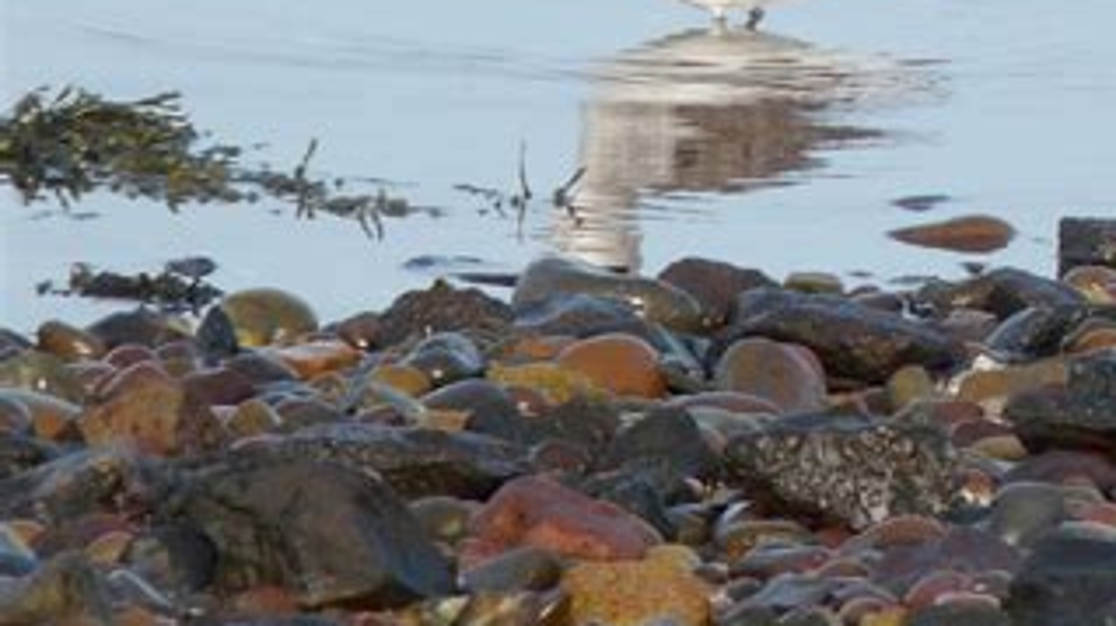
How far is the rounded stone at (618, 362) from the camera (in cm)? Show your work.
Endpoints: (557, 360), (664, 369)
Real span ≈ 23.8 cm
Apparent span = √((664 − 557)² + (369 − 360)²) = 107 px
Focal length ≈ 8070 px
Distance from the camera = focal length × real span / apparent span = 8070 × 23.8 / 107 = 1795.0 cm
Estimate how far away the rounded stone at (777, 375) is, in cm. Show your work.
Endpoints: (714, 368), (828, 389)
Real span ≈ 25.8 cm
Apparent span = √((828 − 714)² + (389 − 368)²) = 116 px
Distance from the camera = focal length × real span / apparent span = 8070 × 25.8 / 116 = 1794.9 cm
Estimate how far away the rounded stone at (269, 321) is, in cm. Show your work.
Endpoints: (229, 321), (314, 310)
Real span ≈ 20.5 cm
Apparent span = √((314 − 229)² + (321 − 310)²) = 86 px
Distance from the camera = focal length × real span / apparent span = 8070 × 20.5 / 86 = 1923.7 cm
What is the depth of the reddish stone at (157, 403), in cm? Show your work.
Endpoints: (79, 421), (218, 422)
Real span ≈ 28.4 cm
Apparent span = √((218 − 79)² + (422 − 421)²) = 139 px
Distance from the camera = focal length × real span / apparent span = 8070 × 28.4 / 139 = 1648.8 cm
